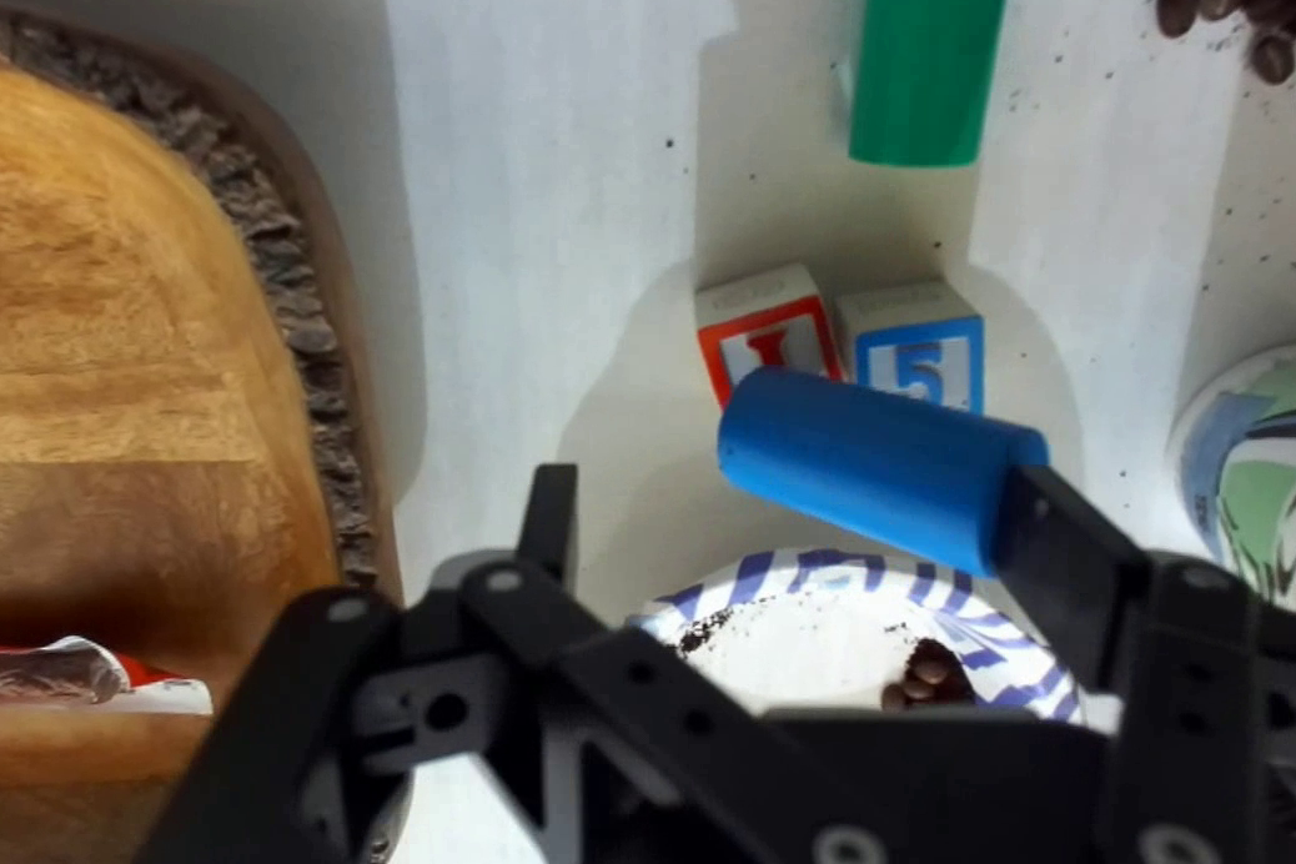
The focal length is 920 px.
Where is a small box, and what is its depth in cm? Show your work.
Pixel: (912, 325)
Endpoints: (845, 347), (983, 347)
Apparent span = 983 - 845 = 138 px
Physical span ~ 3.0 cm
Distance = focal length * physical span / apparent span = 920 * 3.0 / 138 = 20.0 cm
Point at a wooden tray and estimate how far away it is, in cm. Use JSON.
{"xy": [85, 497], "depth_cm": 25.4}
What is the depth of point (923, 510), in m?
0.167
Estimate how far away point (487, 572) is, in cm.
12.2
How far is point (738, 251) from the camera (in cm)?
23.3
